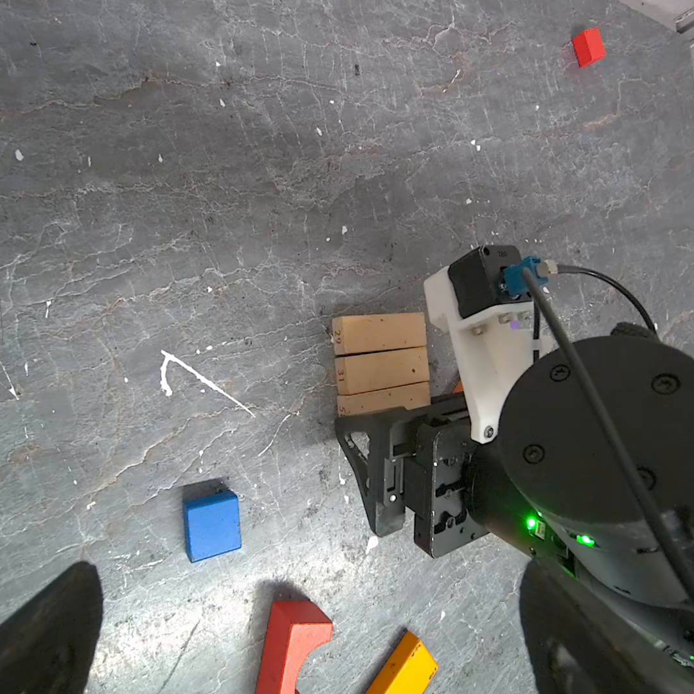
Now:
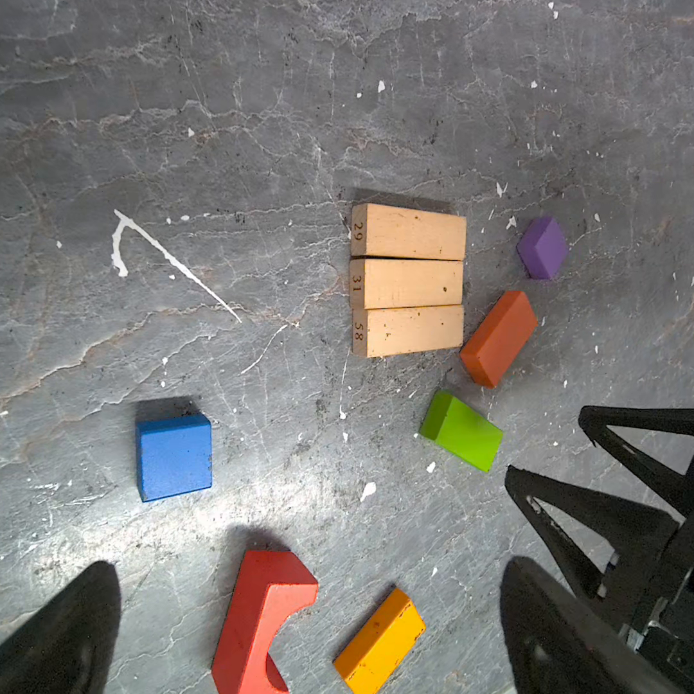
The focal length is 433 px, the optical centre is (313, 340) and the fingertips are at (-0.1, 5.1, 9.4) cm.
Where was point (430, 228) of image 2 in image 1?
[395, 325]
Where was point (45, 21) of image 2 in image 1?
[114, 239]
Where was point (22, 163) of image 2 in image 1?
[101, 330]
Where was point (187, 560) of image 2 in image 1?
[227, 611]
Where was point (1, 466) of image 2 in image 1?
[91, 543]
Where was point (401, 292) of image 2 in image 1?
[377, 377]
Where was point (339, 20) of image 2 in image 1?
[308, 192]
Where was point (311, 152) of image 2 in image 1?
[296, 286]
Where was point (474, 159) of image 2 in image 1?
[426, 265]
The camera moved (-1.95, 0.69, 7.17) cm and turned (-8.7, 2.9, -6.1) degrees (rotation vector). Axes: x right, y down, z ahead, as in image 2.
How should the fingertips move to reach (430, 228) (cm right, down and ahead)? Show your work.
In image 1: (395, 325)
Lens distortion: small
With the camera's turn undone = (395, 325) rotated by (8.7, -2.9, 6.1) degrees = (378, 267)
Disparity in x = 378 − 430 = -52 px
Pixels from centre = 378 − 313 = 65 px
Depth = (focal length × move right − pixels from centre × move ahead) ÷ disparity = (433 × (-1.95) − 65 × 7.17) ÷ (-52) = (-844.35 − 466.05) ÷ (-52) = -1310.4 ÷ (-52) = 25.2 cm
Right of the camera ≈ 6.8 cm
Down from the camera ≈ -6.1 cm
From the fingertips = (right, down, depth) − fingertips = (6.8, -6.1, 25.2) − (-0.1, 5.1, 9.4) = (6.9, -11.2, 15.8) cm
Between the fingers? no
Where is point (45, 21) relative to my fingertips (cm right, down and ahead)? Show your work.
In image 1: (114, 239)
Lens distortion: small, but non-square pixels can throw off triangulation
Depth ≈ 16.0 cm
Right of the camera ≈ -10.0 cm
Down from the camera ≈ -11.0 cm
From the fingertips = (right, down, depth) − fingertips = (-10.0, -11.0, 16.0) − (-0.1, 5.1, 9.4) = (-9.9, -16.1, 6.6) cm
Between the fingers? no
